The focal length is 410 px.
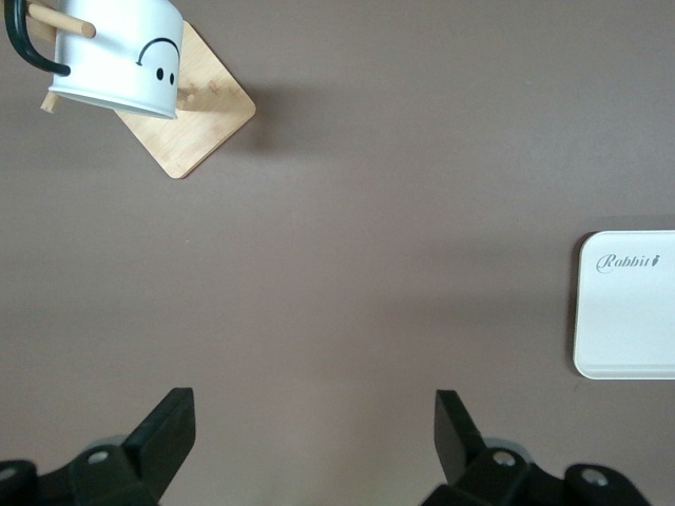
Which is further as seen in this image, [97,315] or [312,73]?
[97,315]

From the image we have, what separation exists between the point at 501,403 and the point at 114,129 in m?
0.709

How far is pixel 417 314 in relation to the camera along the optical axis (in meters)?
0.611

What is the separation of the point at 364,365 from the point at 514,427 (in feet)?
0.828

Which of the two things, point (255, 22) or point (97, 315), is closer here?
point (255, 22)

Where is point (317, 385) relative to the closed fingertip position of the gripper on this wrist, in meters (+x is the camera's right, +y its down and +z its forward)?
(-0.025, 0.135, 0.467)

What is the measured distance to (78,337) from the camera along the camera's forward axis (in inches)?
25.05

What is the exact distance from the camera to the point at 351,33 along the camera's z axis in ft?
1.840

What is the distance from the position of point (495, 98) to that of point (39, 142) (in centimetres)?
66.2

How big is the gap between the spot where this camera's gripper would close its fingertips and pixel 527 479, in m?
0.087

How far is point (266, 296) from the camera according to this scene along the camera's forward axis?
61.6 centimetres

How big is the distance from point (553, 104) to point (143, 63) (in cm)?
51.7

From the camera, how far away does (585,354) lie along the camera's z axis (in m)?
0.602

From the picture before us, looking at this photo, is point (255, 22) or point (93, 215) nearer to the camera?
point (255, 22)

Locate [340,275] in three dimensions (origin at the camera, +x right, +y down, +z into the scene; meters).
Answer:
(-0.001, 0.027, 0.607)

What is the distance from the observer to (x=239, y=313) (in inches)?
24.44

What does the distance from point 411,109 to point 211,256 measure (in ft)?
1.184

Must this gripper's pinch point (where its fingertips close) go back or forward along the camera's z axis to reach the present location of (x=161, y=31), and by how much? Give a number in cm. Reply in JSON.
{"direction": "forward", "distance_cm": 15.1}

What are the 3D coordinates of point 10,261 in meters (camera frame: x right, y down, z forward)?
(-0.509, 0.007, 0.624)

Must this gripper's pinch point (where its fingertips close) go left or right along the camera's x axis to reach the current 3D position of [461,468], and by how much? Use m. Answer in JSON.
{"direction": "right", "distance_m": 0.045}

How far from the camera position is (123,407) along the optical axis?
0.649 m

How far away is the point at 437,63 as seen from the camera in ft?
1.845

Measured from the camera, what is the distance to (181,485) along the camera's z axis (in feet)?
2.177

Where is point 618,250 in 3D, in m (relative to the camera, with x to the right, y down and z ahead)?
(0.399, -0.010, 0.583)

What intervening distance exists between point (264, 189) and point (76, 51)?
0.320m
